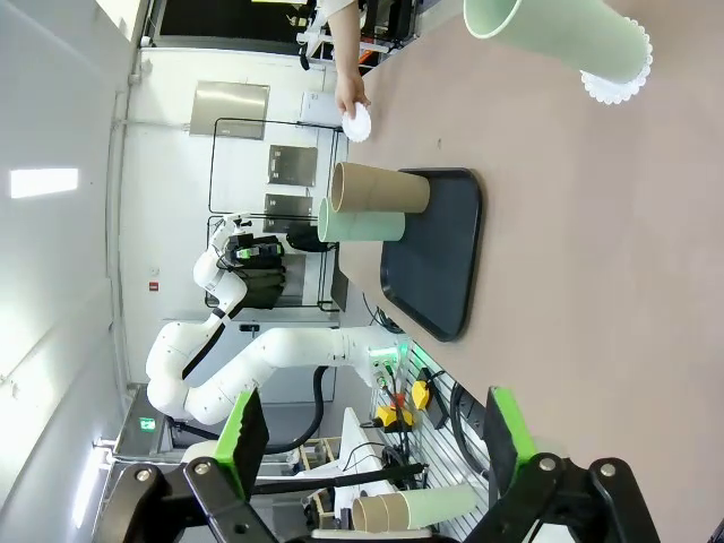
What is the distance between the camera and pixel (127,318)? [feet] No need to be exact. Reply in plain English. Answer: 14 feet, roughly.
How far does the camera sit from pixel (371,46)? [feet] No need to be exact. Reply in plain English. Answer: About 9 feet from the camera.
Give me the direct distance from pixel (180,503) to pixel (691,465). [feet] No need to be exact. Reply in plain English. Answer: It's about 1 foot.
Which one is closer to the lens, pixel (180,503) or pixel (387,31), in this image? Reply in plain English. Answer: Pixel (180,503) is nearer the lens.
